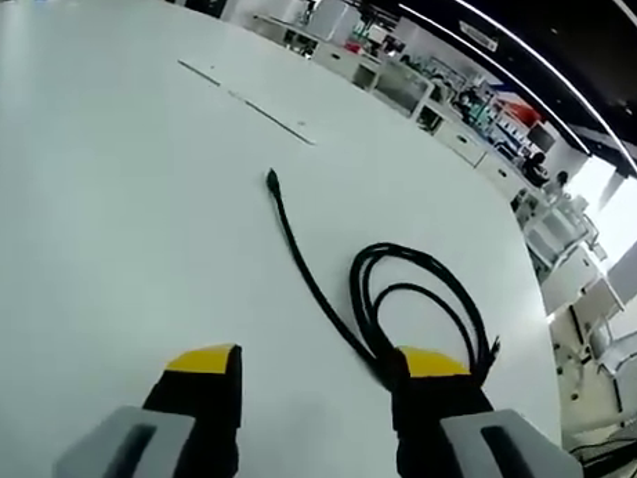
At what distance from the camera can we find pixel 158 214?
0.17 metres

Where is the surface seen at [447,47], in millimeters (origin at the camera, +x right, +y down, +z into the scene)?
(2450, -3573, 4267)

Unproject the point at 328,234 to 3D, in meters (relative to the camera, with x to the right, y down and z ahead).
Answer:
(0.008, -0.004, 0.244)

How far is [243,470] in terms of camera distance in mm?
98

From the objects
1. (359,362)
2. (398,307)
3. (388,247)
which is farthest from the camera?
(388,247)

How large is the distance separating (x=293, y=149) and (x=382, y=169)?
0.15 metres

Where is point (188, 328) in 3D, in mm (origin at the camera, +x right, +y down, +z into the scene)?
(-67, 47, 136)

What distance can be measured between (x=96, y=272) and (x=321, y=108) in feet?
1.51

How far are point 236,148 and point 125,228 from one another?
0.15m

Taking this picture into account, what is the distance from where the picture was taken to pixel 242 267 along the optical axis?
0.594ft

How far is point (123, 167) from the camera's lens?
0.607ft

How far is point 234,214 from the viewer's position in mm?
209

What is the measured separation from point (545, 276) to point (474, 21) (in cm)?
473.5

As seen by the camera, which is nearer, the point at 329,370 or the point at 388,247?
the point at 329,370

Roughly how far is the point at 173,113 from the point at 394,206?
10.90 inches

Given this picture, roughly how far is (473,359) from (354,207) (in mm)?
186

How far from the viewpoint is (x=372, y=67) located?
2059 millimetres

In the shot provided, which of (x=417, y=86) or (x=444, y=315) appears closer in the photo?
(x=444, y=315)

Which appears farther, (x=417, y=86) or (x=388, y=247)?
(x=417, y=86)

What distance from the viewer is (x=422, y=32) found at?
168.84 inches

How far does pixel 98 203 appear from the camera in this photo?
0.15 meters

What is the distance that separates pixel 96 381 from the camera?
9.1 cm

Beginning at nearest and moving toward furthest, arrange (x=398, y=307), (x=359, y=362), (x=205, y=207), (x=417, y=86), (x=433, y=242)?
1. (x=359, y=362)
2. (x=205, y=207)
3. (x=398, y=307)
4. (x=433, y=242)
5. (x=417, y=86)
